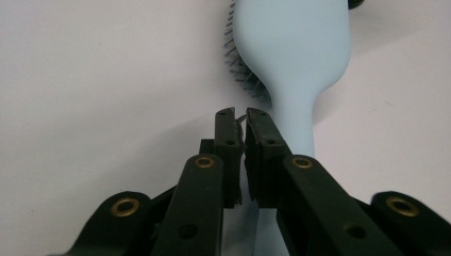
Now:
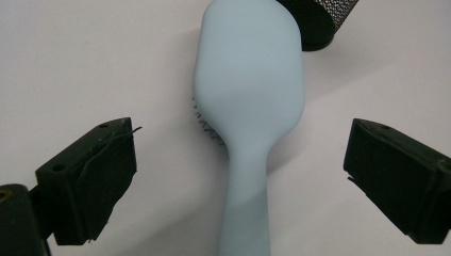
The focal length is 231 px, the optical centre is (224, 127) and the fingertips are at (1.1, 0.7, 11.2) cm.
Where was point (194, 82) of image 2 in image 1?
[234, 28]
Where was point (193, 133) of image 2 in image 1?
[224, 84]
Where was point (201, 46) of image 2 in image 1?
out of view
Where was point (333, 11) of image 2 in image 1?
out of view
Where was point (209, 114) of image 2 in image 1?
[252, 58]
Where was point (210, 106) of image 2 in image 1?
[253, 49]
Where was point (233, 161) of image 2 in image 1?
[279, 108]
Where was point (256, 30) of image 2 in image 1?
out of view
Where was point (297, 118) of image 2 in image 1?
[342, 70]
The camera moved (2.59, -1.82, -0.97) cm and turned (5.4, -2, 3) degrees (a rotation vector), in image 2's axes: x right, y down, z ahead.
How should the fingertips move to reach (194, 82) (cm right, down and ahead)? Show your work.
Match in image 1: (234, 28)
Lens distortion: small
Corrected for the turn = (234, 28) rotated by (-5.4, 2, -3) degrees = (237, 52)
Parallax in x = 237 - 194 = 43 px
Pixels from centre = 237 - 224 = 13 px
Depth = (focal length · move right - pixels from centre · move ahead) / parallax = (231 · 2.59 - 13 · (-0.97)) / 43 = (598.29 - (-12.61)) / 43 = 610.9 / 43 = 14.2 cm
Right of the camera = (x - centre x) · depth / focal length = (194 - 224) · 14.2 / 231 = -1.8 cm
Down from the camera = (y - centre y) · depth / focal length = (82 - 127) · 14.2 / 231 = -2.8 cm
Offset = (right, down, depth) - fingertips = (-1.8, -2.8, 14.2) - (1.1, 0.7, 11.2) = (-2.9, -3.5, 3.0) cm
Would closing now pinch that exact spot? no
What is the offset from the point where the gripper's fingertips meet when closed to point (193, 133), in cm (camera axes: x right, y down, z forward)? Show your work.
Match in image 1: (224, 84)
Lens distortion: small
Corrected for the turn = (224, 84) rotated by (-5.4, 2, -3) degrees = (230, 106)
Parallax in x = 230 - 193 = 37 px
Pixels from centre = 230 - 224 = 6 px
Depth = (focal length · move right - pixels from centre · move ahead) / parallax = (231 · 2.59 - 6 · (-0.97)) / 37 = (598.29 - (-5.82)) / 37 = 604.11 / 37 = 16.3 cm
Right of the camera = (x - centre x) · depth / focal length = (193 - 224) · 16.3 / 231 = -2.2 cm
Down from the camera = (y - centre y) · depth / focal length = (133 - 127) · 16.3 / 231 = 0.4 cm
Offset = (right, down, depth) - fingertips = (-2.2, 0.4, 16.3) - (1.1, 0.7, 11.2) = (-3.3, -0.3, 5.1) cm
Would closing now pinch that exact spot? no
